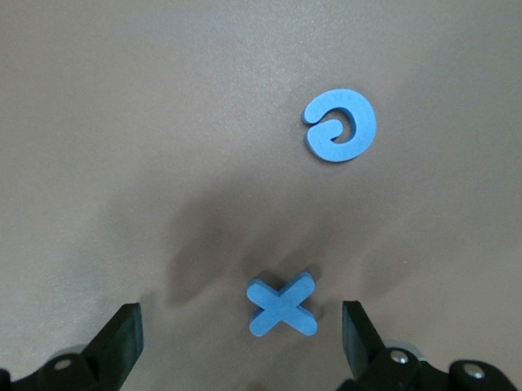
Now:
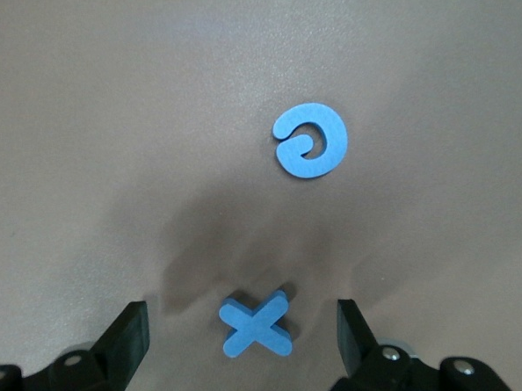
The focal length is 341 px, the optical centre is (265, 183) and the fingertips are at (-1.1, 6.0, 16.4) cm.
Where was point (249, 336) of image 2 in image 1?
[275, 315]
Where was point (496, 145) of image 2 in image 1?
[518, 134]
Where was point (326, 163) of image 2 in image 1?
[355, 148]
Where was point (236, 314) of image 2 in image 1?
[263, 294]
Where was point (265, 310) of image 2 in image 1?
[292, 291]
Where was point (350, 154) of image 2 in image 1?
[377, 139]
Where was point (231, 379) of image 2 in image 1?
[256, 358]
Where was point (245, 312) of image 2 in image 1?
[272, 292]
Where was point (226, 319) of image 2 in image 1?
[253, 299]
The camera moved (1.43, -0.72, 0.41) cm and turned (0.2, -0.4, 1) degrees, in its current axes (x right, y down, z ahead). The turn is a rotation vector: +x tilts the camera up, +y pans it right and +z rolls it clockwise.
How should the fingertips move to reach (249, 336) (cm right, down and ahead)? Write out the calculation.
In image 1: (275, 315)
Lens distortion: small
Corrected for the turn = (275, 315) rotated by (-0.2, 0.4, -1) degrees = (280, 316)
Parallax in x = 280 - 249 = 31 px
Pixels from centre = 280 - 265 = 15 px
Depth = (focal length * move right - pixels from centre * move ahead) / parallax = (341 * 1.43 - 15 * 0.41) / 31 = (487.63 - 6.15) / 31 = 481.48 / 31 = 15.5 cm
Right of the camera = (x - centre x) * depth / focal length = (249 - 265) * 15.5 / 341 = -0.7 cm
Down from the camera = (y - centre y) * depth / focal length = (336 - 183) * 15.5 / 341 = 7.0 cm
Offset = (right, down, depth) - fingertips = (-0.7, 7.0, 15.5) - (-1.1, 6.0, 16.4) = (0.4, 1.0, -0.9) cm
Is that point where the fingertips would close? yes
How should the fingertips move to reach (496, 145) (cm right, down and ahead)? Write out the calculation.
In image 1: (518, 134)
Lens distortion: small
Corrected for the turn = (518, 134) rotated by (-0.2, 0.4, -1) degrees = (521, 131)
Parallax in x = 521 - 496 = 25 px
Pixels from centre = 521 - 265 = 256 px
Depth = (focal length * move right - pixels from centre * move ahead) / parallax = (341 * 1.43 - 256 * 0.41) / 25 = (487.63 - 104.96) / 25 = 382.67 / 25 = 15.3 cm
Right of the camera = (x - centre x) * depth / focal length = (496 - 265) * 15.3 / 341 = 10.4 cm
Down from the camera = (y - centre y) * depth / focal length = (145 - 183) * 15.3 / 341 = -1.7 cm
Offset = (right, down, depth) - fingertips = (10.4, -1.7, 15.3) - (-1.1, 6.0, 16.4) = (11.5, -7.7, -1.1) cm
Is that point where the fingertips would close? no
